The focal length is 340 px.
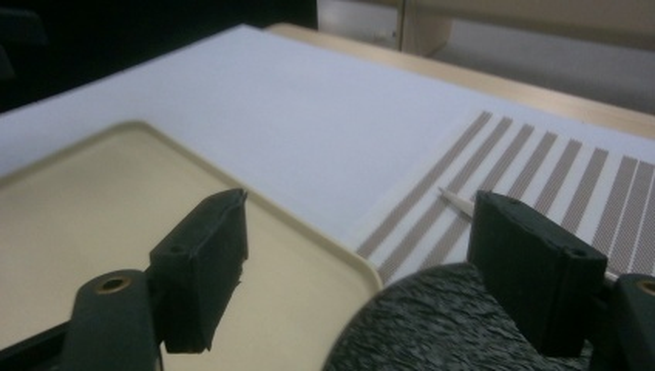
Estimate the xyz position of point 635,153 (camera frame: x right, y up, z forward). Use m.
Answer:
(0.312, 0.032, 0.337)

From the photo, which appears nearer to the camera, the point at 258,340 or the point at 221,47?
the point at 258,340

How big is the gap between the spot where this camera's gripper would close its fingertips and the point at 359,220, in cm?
17.8

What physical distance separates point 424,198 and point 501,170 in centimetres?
9.0

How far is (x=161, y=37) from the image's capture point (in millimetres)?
740

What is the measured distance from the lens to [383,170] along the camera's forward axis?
0.335 metres

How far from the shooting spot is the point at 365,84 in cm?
47.4

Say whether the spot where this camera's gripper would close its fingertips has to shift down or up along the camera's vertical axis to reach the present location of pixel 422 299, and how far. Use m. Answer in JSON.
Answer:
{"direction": "down", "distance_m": 0.064}

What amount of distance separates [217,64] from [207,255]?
21.16 inches

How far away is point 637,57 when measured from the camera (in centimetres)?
113.3

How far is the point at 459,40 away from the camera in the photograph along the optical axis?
60.30 inches

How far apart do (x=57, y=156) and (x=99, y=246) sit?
154 millimetres

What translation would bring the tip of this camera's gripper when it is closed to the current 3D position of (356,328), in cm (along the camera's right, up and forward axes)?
(0.8, -7.5, 7.9)

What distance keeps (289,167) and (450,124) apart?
0.637ft

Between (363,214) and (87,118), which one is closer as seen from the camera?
(363,214)

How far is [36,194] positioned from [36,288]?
122 mm

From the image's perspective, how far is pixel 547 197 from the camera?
0.297m

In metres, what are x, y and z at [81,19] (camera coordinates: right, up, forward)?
(-0.458, 0.309, 0.620)

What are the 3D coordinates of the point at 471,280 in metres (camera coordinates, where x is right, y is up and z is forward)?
(0.093, -0.061, 0.215)

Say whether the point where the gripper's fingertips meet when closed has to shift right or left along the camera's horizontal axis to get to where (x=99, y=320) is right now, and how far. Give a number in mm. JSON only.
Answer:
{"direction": "left", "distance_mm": 44}

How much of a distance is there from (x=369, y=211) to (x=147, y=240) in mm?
189

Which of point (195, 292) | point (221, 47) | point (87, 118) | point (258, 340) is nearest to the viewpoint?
point (195, 292)

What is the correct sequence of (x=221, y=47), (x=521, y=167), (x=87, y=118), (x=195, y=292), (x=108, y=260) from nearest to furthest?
(x=195, y=292) → (x=108, y=260) → (x=521, y=167) → (x=87, y=118) → (x=221, y=47)

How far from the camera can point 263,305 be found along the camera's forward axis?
0.759 ft

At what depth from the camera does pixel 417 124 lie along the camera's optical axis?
39.3cm

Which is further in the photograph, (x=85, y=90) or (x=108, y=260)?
(x=85, y=90)

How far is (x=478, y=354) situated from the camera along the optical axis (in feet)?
0.623
